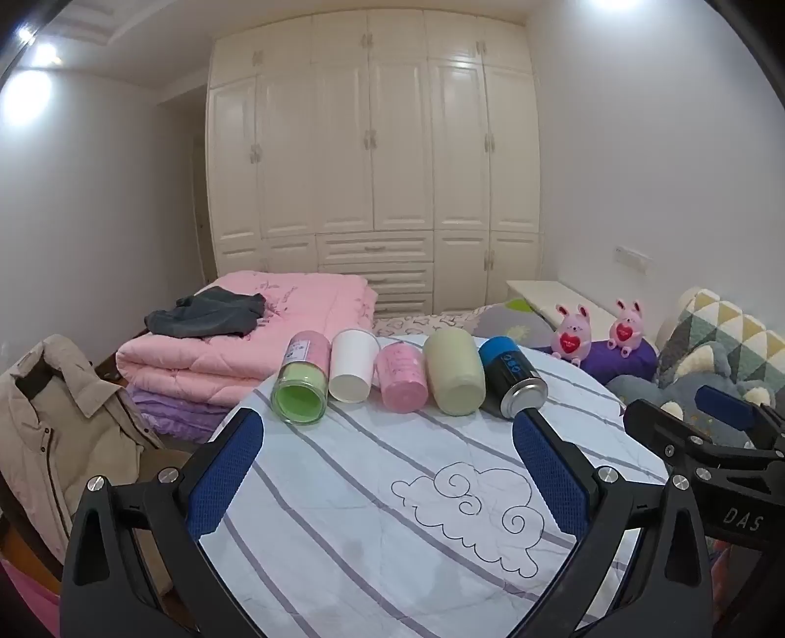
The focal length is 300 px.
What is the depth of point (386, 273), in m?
2.04
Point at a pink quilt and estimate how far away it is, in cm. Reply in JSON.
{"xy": [216, 371], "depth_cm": 82.5}
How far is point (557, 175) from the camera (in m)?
1.56
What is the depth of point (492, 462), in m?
0.28
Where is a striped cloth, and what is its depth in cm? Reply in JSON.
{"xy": [369, 521], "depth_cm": 22.2}
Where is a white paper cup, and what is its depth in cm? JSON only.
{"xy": [355, 348], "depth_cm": 39.8}
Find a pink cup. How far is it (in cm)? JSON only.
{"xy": [399, 362], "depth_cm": 36.4}
